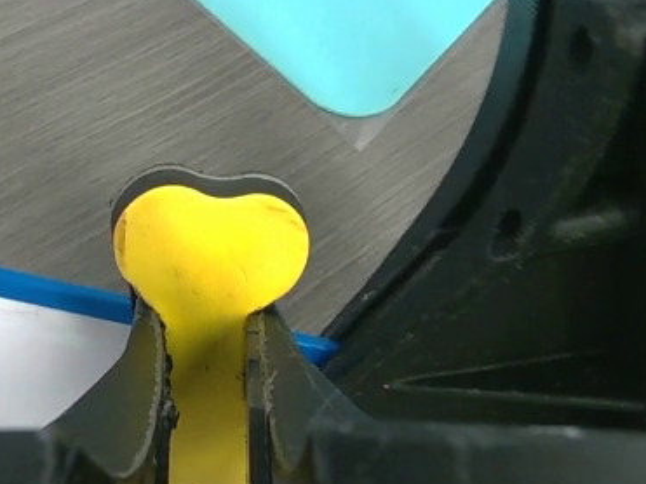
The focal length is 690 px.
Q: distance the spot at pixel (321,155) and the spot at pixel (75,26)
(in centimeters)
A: 13.8
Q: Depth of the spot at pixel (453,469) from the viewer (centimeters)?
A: 3.5
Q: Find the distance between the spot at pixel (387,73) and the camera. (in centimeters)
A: 37.0
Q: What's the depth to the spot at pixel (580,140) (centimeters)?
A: 10.7
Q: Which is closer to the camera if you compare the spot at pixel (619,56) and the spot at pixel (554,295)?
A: spot at pixel (619,56)
